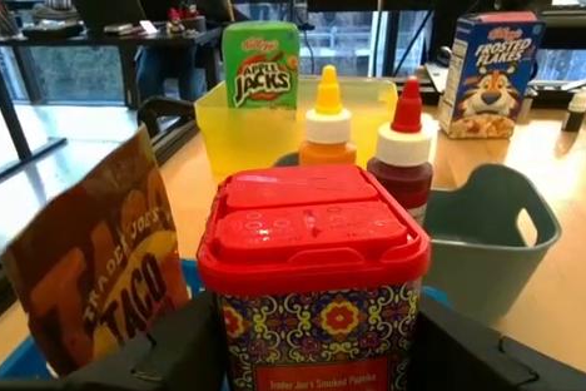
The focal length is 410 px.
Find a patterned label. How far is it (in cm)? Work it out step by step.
Position in the image: (318, 344)
Edge pixels: (230, 377), (406, 364)
Size in pixels = sqrt((406 - 230)**2 + (377 - 364)**2) = 176 px
True size ~ 3.7 cm
Distance from the camera = focal length * true size / size in pixels = 410 * 3.7 / 176 = 8.6 cm
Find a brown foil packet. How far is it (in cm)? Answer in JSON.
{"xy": [89, 258], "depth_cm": 10.3}
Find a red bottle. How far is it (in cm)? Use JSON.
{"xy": [401, 168], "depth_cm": 20.6}
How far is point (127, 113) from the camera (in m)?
3.535
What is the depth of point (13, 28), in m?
2.020
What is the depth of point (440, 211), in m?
0.282
